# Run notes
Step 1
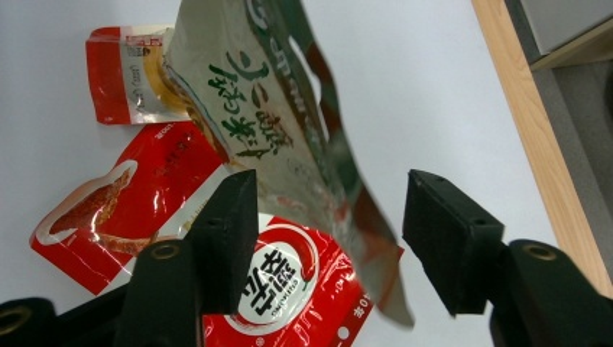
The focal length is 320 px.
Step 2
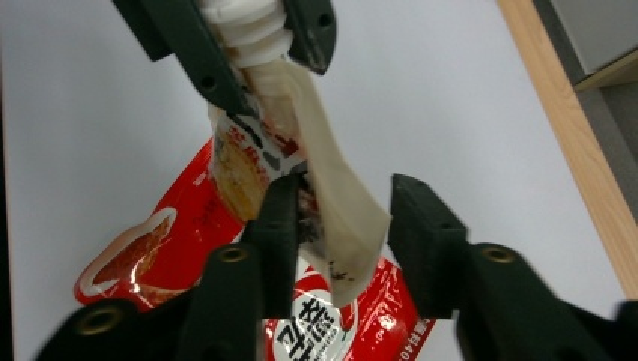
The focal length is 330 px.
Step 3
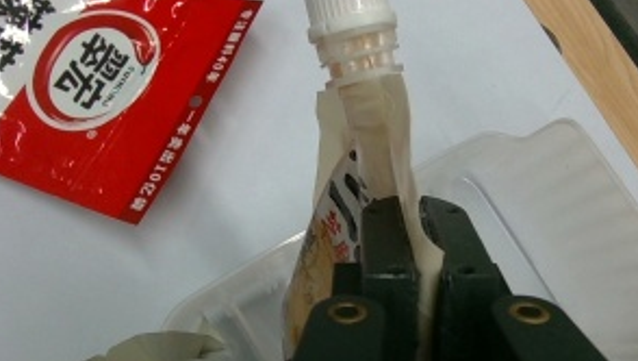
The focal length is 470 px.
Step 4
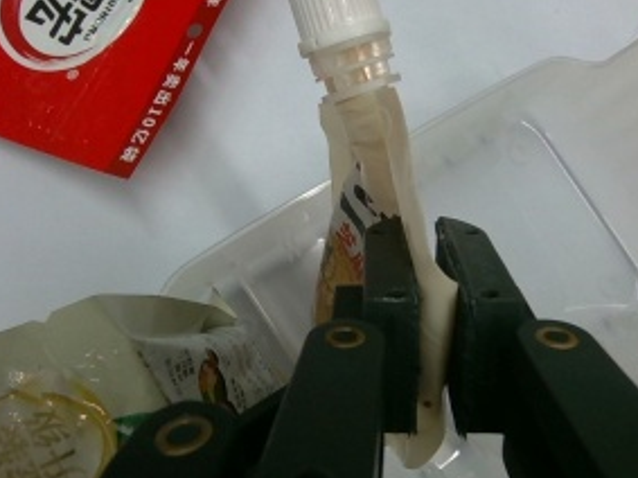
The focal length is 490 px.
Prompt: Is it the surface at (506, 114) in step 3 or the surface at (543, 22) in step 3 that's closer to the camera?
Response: The surface at (506, 114) in step 3

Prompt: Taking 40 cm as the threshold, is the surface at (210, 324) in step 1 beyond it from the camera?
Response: No

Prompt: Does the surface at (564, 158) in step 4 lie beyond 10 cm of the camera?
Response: Yes

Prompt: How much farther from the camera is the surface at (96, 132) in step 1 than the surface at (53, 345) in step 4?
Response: 14.1 cm

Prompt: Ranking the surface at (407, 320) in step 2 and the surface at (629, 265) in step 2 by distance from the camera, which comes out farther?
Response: The surface at (629, 265) in step 2

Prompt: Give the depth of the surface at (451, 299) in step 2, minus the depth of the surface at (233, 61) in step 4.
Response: -17.9 cm

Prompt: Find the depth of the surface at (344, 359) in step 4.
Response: Approximately 6.5 cm

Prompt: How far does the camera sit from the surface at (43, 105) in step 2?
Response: Approximately 24.7 cm

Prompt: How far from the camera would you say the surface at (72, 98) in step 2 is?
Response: Approximately 25.4 cm

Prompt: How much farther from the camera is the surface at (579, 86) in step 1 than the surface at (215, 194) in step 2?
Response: 111.7 cm

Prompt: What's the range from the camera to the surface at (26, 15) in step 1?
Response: Approximately 23.7 cm

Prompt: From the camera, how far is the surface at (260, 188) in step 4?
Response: Approximately 24.6 cm

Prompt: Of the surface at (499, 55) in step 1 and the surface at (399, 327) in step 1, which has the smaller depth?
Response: The surface at (399, 327) in step 1

